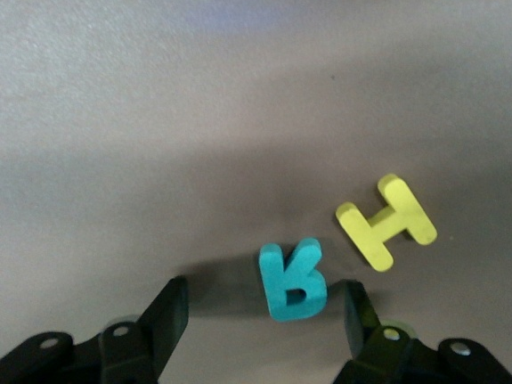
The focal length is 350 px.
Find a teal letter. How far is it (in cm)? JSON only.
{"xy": [296, 288], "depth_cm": 14.1}
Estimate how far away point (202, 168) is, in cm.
13.4
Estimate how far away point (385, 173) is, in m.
0.136
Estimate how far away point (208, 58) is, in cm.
12.3
